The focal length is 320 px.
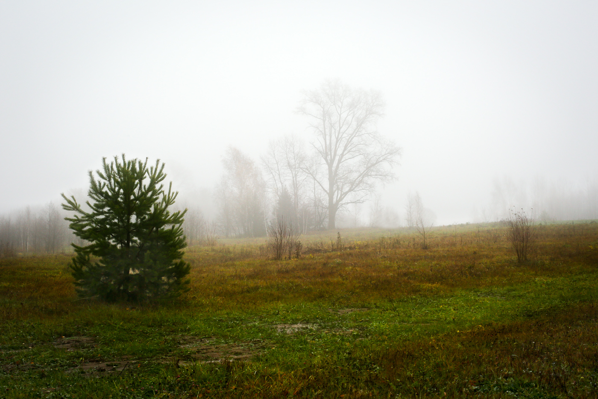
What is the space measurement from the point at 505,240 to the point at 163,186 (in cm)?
2094

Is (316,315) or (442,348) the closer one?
(442,348)

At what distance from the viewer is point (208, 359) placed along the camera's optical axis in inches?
198

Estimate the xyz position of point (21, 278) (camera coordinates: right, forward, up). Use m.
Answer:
(-11.04, 12.57, -3.14)

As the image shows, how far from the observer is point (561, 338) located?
17.4 feet

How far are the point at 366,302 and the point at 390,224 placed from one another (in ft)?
212

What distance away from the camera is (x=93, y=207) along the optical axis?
8664 mm

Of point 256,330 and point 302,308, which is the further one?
point 302,308

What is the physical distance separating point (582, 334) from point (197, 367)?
6344 millimetres

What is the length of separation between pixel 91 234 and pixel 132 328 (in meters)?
3.17

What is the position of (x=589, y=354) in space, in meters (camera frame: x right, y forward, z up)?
(4.12, 4.49, -2.20)

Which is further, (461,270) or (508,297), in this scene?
(461,270)

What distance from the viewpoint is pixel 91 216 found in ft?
28.6

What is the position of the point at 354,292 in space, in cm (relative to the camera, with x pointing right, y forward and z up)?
(188, 1066, -314)

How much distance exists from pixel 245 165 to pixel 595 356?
1745 inches

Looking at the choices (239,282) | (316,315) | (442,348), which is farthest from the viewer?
(239,282)

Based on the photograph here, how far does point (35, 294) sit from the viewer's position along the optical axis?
32.6ft

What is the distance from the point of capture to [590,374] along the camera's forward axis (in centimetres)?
394

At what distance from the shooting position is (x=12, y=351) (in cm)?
540

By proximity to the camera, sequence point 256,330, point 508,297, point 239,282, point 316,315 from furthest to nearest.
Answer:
point 239,282
point 508,297
point 316,315
point 256,330

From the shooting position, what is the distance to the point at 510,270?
12812 mm

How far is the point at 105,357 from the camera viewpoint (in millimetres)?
5238

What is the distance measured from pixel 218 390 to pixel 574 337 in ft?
19.1
